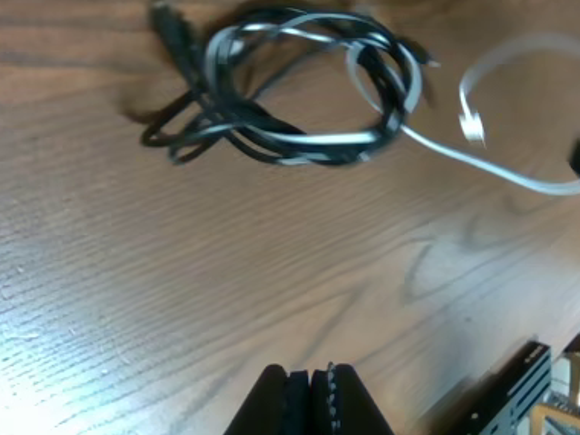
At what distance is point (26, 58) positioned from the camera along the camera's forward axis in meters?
0.22

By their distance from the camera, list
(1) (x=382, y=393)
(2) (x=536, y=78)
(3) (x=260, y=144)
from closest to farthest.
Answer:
1. (3) (x=260, y=144)
2. (1) (x=382, y=393)
3. (2) (x=536, y=78)

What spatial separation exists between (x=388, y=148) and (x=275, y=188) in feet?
0.36

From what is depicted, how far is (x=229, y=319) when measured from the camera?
309 mm

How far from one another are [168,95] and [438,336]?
1.091ft

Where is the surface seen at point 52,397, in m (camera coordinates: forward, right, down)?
(0.250, -0.118, 0.090)

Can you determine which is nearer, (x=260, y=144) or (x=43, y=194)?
(x=43, y=194)

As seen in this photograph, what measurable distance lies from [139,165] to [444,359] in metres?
0.35

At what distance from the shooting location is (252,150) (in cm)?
30.2

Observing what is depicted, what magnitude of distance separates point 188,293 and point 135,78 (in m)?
0.12

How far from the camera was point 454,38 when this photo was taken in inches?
16.05

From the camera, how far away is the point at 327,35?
1.059ft

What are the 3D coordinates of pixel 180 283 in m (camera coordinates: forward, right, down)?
(0.284, -0.062, 0.037)

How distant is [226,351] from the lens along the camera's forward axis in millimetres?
311

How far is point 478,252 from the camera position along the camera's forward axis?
0.48 metres

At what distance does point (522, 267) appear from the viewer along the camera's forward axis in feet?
1.79

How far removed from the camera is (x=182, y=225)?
0.28 m

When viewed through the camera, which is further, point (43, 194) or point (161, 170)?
point (161, 170)

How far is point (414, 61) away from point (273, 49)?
0.13 meters

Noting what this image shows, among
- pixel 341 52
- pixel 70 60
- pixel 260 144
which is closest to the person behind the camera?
pixel 70 60

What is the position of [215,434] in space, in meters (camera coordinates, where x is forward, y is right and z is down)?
(0.316, -0.047, 0.137)

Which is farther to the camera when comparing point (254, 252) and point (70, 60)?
point (254, 252)

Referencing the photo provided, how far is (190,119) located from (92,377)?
0.14 metres
